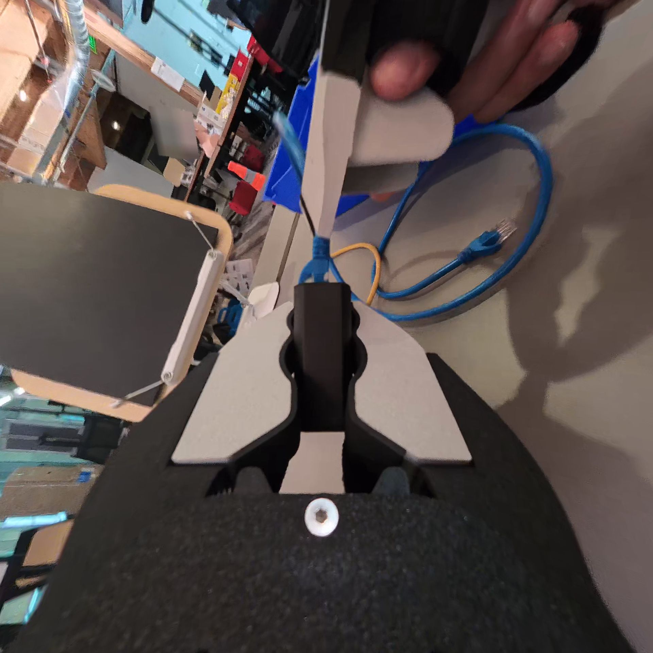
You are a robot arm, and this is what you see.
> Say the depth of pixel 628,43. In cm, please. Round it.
17
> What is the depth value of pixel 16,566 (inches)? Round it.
67
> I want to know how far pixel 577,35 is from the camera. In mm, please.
108
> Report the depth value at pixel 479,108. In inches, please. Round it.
5
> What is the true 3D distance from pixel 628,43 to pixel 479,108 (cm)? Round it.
13
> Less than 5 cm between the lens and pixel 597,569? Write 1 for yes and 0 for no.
0
